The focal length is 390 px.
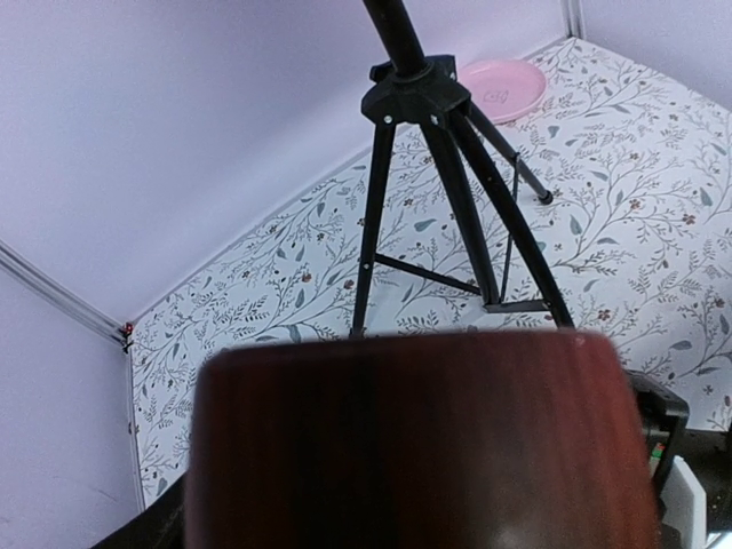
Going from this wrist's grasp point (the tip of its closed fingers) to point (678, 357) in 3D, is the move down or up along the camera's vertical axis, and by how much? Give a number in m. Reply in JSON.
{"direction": "down", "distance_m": 0.037}

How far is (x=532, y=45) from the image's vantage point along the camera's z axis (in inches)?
26.57

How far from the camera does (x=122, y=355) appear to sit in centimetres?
71.7

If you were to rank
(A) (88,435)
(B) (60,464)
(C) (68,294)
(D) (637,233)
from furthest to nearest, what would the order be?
(C) (68,294) > (A) (88,435) > (B) (60,464) > (D) (637,233)

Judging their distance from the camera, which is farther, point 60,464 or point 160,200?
point 160,200

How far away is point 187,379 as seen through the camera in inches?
21.85

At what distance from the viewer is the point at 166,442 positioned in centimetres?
50.4

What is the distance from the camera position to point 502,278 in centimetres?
43.7

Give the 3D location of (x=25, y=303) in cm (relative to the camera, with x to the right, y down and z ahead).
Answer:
(-61.3, 6.3, 52.4)

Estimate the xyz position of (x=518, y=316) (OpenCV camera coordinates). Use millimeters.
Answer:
(170, 51, 400)

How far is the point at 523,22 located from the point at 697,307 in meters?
0.63

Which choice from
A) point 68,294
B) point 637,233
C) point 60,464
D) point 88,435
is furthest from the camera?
point 68,294

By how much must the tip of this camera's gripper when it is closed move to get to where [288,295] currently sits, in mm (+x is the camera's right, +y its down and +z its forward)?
(-108, -13, 468)

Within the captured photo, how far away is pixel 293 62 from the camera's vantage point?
1.804ft

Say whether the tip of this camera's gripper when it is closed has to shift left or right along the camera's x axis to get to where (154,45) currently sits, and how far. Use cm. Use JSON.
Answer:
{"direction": "left", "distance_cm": 30.1}

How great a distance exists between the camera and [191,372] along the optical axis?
56.0cm

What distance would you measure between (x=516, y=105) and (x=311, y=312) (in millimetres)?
469

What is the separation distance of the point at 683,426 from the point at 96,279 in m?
0.83

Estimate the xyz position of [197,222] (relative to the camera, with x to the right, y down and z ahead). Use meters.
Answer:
(-0.299, -0.084, 0.660)

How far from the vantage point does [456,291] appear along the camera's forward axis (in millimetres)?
453

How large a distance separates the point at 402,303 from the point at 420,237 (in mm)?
101

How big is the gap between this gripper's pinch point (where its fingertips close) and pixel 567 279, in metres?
0.39

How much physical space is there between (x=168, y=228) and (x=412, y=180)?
17.08 inches

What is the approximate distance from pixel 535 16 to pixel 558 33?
84 millimetres

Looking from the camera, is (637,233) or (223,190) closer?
(637,233)

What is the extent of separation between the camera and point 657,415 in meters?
0.12

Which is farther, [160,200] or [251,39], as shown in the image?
[160,200]
